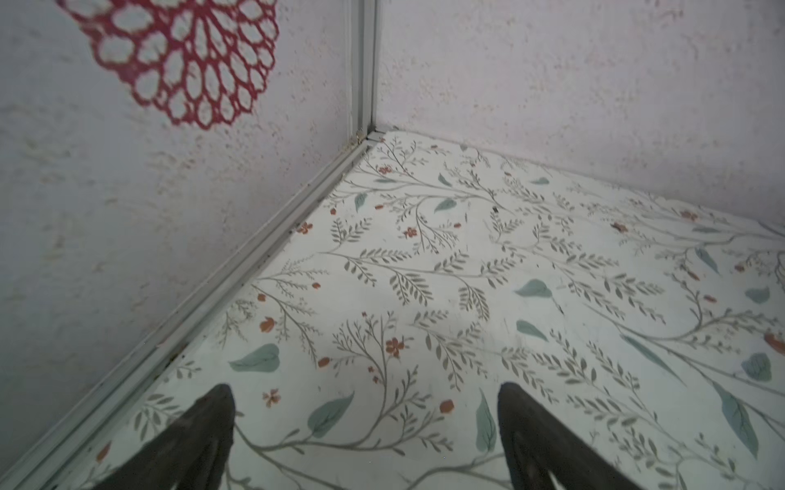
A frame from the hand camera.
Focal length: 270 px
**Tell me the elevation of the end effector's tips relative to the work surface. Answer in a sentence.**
To bring its tips level with the work surface, the hand must descend 8.5 cm.

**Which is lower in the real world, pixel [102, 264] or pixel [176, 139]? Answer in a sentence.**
Of pixel [102, 264] and pixel [176, 139], pixel [102, 264] is lower.

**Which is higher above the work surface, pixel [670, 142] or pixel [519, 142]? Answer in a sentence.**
The one that's higher is pixel [670, 142].

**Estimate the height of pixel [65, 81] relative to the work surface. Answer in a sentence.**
Relative to the work surface, the height of pixel [65, 81] is 13.6 cm.

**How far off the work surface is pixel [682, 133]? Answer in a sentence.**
Measured up from the work surface, pixel [682, 133] is at 4.3 cm.

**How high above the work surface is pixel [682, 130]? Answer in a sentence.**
Measured up from the work surface, pixel [682, 130] is at 4.6 cm.

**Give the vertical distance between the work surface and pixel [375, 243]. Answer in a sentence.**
Pixel [375, 243] is 0.0 cm above the work surface.

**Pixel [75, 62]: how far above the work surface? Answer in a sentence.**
Pixel [75, 62] is 14.3 cm above the work surface.

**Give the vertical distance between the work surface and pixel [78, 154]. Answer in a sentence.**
Measured up from the work surface, pixel [78, 154] is at 10.3 cm.

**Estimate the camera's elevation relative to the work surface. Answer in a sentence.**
The lens's height over the work surface is 18.8 cm.

